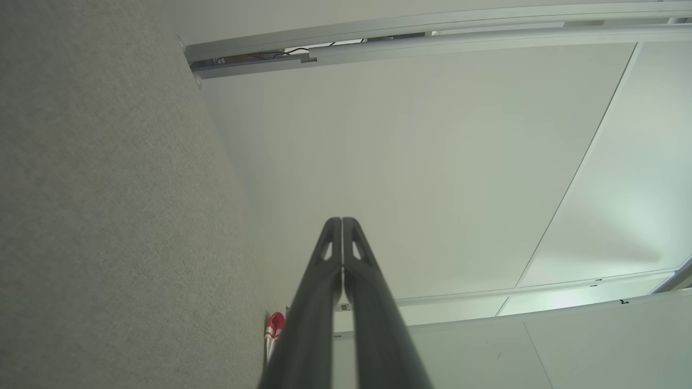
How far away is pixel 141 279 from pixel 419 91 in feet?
2.027

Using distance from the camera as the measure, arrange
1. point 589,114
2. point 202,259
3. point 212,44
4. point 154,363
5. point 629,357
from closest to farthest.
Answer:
point 154,363 < point 202,259 < point 212,44 < point 589,114 < point 629,357

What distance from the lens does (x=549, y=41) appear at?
21.07 inches

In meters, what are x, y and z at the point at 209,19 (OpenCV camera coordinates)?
(-0.252, -0.347, 0.478)

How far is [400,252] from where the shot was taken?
958 millimetres

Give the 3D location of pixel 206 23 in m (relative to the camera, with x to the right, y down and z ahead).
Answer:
(-0.259, -0.342, 0.480)

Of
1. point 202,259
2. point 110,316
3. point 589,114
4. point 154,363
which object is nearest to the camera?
point 110,316

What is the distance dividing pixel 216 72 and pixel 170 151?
40.5 centimetres

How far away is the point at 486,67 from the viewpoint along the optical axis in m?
0.580

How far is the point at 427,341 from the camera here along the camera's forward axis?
1.147m

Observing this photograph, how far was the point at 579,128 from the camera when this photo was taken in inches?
26.90

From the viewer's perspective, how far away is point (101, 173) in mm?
162

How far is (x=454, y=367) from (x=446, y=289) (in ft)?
1.006

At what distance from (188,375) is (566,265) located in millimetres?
1336

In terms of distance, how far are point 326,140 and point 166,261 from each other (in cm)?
51.4

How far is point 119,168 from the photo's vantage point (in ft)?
0.576

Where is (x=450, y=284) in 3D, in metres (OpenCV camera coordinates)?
(0.437, 0.327, 1.102)

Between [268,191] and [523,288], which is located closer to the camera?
[268,191]

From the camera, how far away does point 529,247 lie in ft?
3.217

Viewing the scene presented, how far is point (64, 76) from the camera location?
0.141 metres

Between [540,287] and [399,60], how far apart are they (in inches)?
45.03

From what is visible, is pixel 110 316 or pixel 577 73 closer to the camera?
pixel 110 316

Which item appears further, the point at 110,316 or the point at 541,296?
the point at 541,296
